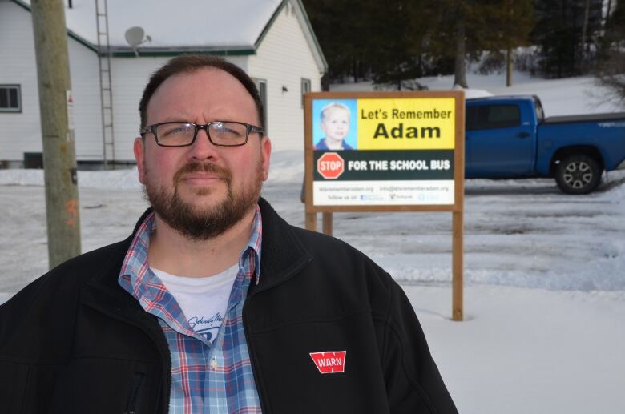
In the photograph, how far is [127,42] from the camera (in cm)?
2003

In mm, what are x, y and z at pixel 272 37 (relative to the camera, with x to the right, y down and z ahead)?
(-1362, -5719, 22453)

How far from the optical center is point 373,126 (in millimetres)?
5734

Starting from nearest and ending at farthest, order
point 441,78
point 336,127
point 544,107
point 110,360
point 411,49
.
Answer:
point 110,360 → point 336,127 → point 544,107 → point 411,49 → point 441,78

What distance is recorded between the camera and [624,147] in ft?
42.2

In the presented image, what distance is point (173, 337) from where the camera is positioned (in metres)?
2.09

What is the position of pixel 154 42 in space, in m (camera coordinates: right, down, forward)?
(-4.76, -4.97, 20.08)

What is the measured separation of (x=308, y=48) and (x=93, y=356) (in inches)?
1006

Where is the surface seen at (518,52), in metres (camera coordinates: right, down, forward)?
(17.02, -12.75, 55.00)

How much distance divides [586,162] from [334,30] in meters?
35.2

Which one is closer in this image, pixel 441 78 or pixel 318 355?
pixel 318 355

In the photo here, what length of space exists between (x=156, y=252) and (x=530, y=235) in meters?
8.39

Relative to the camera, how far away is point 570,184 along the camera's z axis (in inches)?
522

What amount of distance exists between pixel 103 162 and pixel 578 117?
1387 cm

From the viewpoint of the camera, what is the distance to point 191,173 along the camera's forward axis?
7.21ft

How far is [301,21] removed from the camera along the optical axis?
25.7 metres

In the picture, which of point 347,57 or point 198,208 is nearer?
point 198,208

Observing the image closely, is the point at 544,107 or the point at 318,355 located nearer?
the point at 318,355

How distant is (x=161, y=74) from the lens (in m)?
2.32

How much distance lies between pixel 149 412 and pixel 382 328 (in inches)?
30.0

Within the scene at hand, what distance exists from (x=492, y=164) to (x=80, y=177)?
37.0ft

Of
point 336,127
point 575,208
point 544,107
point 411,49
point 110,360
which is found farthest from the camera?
point 411,49

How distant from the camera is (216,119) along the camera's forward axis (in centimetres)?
225
